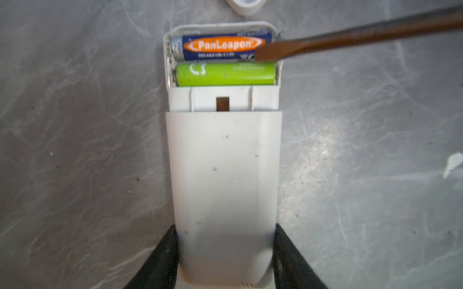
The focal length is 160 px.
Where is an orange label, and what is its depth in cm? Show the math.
Position in the image: (227, 43)
Opposite edges: (184, 45), (265, 43)
Size in the image = sqrt((265 - 184)^2 + (45 - 43)^2) = 81 px
Real size ≈ 3.5 cm
Distance = focal length * real size / size in the image = 160 * 3.5 / 81 = 6.9 cm
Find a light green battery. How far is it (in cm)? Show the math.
Position in the image: (241, 73)
Opposite edges: (174, 75), (275, 73)
Size in the image = sqrt((275 - 174)^2 + (75 - 73)^2) = 101 px
Real size ≈ 4.4 cm
Distance = focal length * real size / size in the image = 160 * 4.4 / 101 = 7.0 cm
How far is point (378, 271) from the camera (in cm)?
9.9
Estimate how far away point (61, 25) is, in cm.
8.5
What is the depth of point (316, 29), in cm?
7.8
